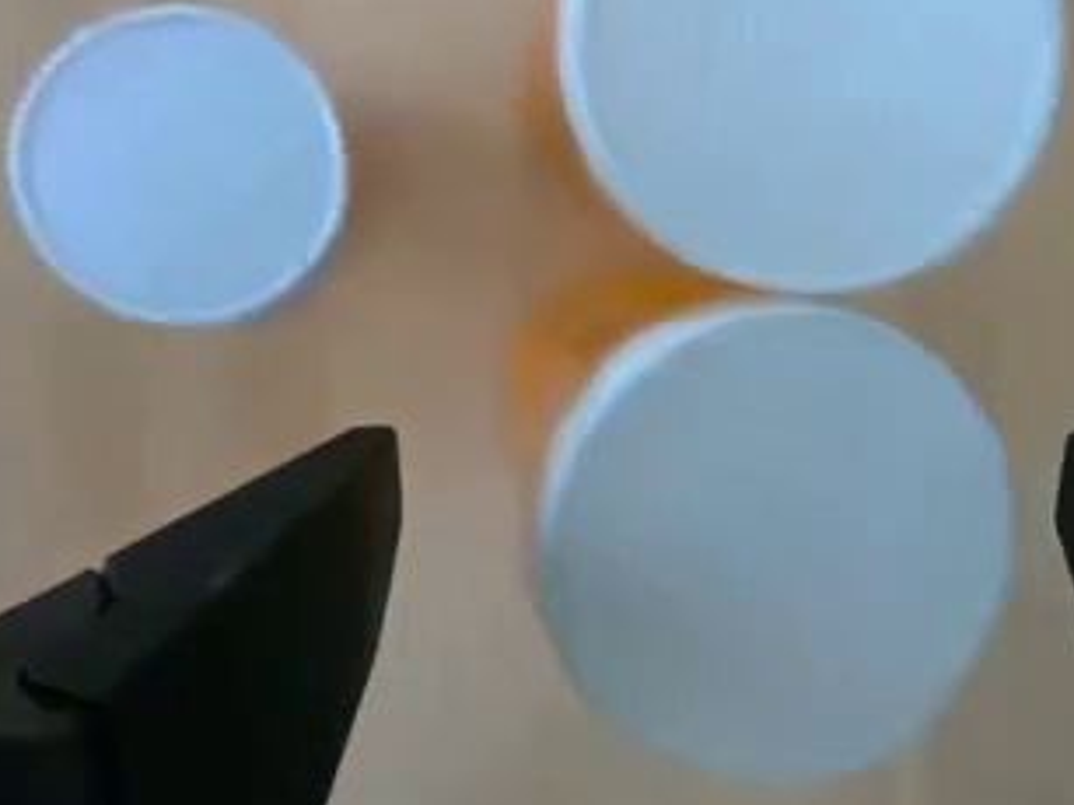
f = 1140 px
Operator: To grasp the white cap seen at (173, 145), what opening width is needed? Tell me briefly.
Robot: My estimate is 2.4 centimeters.
